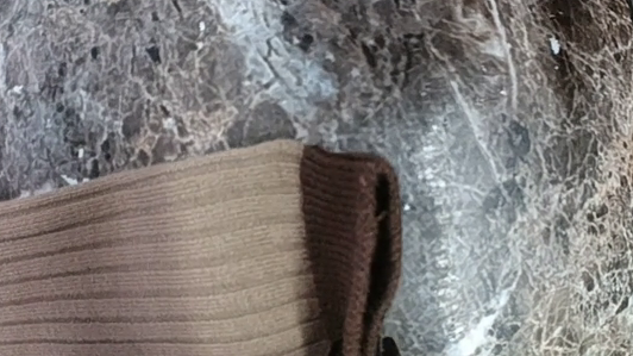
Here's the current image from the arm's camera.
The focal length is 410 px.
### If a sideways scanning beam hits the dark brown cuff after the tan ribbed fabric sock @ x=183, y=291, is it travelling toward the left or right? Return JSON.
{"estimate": "right"}

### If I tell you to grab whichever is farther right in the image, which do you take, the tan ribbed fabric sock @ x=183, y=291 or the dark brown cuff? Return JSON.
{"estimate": "the dark brown cuff"}

